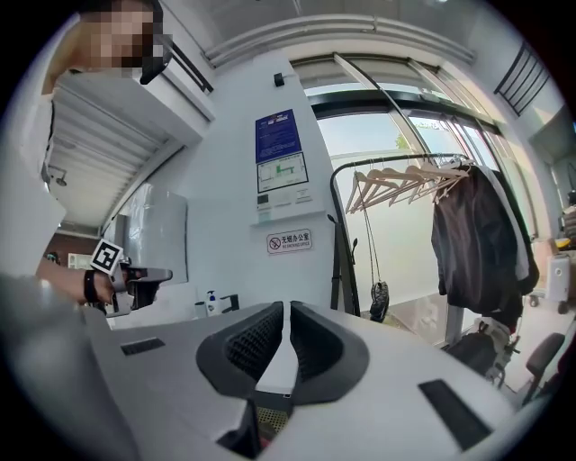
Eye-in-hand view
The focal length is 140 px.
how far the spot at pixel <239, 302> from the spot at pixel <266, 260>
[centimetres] 32.0
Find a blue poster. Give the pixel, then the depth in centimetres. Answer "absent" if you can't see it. <279, 153>, 78.5 centimeters
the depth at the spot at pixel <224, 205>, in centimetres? 87.4
